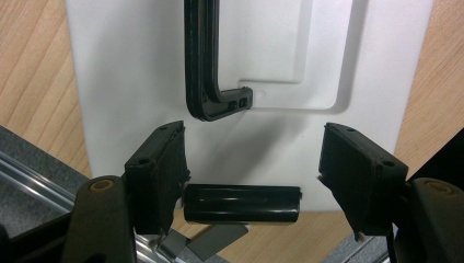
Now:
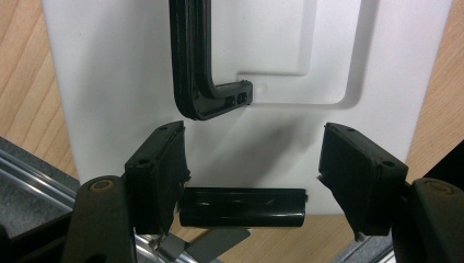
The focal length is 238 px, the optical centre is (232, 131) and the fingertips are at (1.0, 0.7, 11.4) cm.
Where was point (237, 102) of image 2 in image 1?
[239, 106]
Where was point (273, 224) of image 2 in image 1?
[269, 219]
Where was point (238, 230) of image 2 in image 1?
[237, 226]
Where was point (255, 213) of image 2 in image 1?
[253, 209]
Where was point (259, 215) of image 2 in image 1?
[257, 211]
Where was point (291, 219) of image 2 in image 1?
[286, 215]
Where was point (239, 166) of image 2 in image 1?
[239, 164]
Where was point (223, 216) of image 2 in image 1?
[224, 211]
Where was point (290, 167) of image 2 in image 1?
[286, 166]
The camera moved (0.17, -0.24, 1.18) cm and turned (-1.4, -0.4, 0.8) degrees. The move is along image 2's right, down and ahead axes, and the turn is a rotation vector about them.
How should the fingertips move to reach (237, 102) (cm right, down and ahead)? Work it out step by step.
Same point in image 1: (239, 106)
Lens distortion: small
Corrected for the turn = (239, 106) rotated by (1.4, 0.4, -0.8) degrees = (240, 100)
Parallax in x = 240 - 237 = 3 px, too small to triangulate
Depth by eye ≈ 10.2 cm
Right of the camera = (x - centre x) · depth / focal length = (237 - 232) · 10.2 / 238 = 0.2 cm
Down from the camera = (y - centre y) · depth / focal length = (102 - 131) · 10.2 / 238 = -1.2 cm
From the fingertips = (right, down, depth) - fingertips = (0.2, -1.2, 10.2) - (1.0, 0.7, 11.4) = (-0.8, -1.9, -1.2) cm
Between the fingers? no
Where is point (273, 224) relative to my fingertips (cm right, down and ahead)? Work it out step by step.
Same point in image 1: (269, 219)
Lens distortion: small
Corrected for the turn = (269, 219) rotated by (1.4, 0.4, -0.8) degrees = (272, 212)
Parallax in y = 212 - 224 = -12 px
Pixels from centre = 212 - 131 = 81 px
Depth = (focal length · move down - pixels from centre · move ahead) / parallax = (238 · (-0.24) - 81 · 1.18) / (-12) = (-57.12 - 95.58) / (-12) = -152.7 / (-12) = 12.7 cm
Right of the camera = (x - centre x) · depth / focal length = (273 - 232) · 12.7 / 238 = 2.2 cm
Down from the camera = (y - centre y) · depth / focal length = (224 - 131) · 12.7 / 238 = 5.0 cm
From the fingertips = (right, down, depth) - fingertips = (2.2, 5.0, 12.7) - (1.0, 0.7, 11.4) = (1.2, 4.3, 1.3) cm
Between the fingers? no
